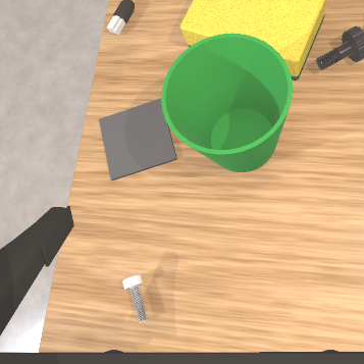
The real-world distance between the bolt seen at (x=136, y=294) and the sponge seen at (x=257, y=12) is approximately twenty-six centimetres.
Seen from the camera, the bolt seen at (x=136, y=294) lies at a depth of thirty-one centimetres.
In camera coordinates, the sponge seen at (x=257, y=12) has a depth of thirty-two centimetres.
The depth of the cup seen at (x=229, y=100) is thirty-two centimetres.
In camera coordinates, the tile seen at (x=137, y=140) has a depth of thirty-six centimetres.
